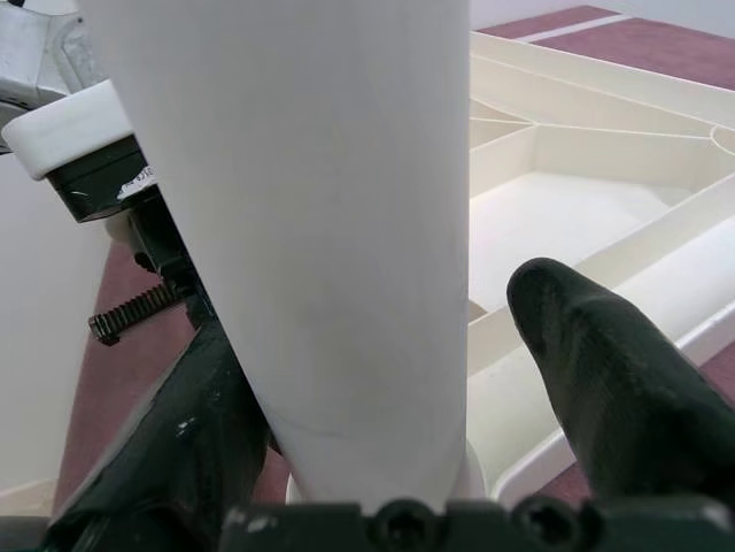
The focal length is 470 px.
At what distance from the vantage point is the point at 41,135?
10.9cm

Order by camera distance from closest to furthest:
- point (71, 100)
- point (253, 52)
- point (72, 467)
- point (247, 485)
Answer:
point (253, 52)
point (247, 485)
point (71, 100)
point (72, 467)

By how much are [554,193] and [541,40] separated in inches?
13.60

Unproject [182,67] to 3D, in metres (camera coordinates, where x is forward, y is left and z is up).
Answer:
(0.045, 0.018, 0.020)

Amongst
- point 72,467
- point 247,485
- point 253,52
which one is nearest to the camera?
point 253,52

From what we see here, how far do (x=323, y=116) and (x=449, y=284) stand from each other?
2.8cm

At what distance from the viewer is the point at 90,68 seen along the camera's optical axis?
0.415ft

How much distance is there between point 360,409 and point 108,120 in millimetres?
101

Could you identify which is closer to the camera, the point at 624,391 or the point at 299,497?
the point at 624,391

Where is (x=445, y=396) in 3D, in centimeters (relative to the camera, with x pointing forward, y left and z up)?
(7.2, -1.2, -1.9)

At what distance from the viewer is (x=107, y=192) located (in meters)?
0.115

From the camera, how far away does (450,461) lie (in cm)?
8.3

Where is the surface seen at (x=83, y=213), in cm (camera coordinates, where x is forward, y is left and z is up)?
(11.4, 7.1, 1.4)

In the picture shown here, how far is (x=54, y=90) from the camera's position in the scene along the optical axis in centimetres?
12.3

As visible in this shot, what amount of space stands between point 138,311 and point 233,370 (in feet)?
0.276

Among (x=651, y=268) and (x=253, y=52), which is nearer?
(x=253, y=52)

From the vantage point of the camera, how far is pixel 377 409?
64 millimetres

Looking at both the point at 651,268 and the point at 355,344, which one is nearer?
the point at 355,344

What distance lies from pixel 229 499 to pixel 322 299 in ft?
0.103

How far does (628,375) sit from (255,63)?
0.197 feet

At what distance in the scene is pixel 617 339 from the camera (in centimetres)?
6.7

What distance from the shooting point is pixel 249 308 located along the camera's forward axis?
5.7 cm

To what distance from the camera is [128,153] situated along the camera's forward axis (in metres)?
0.116
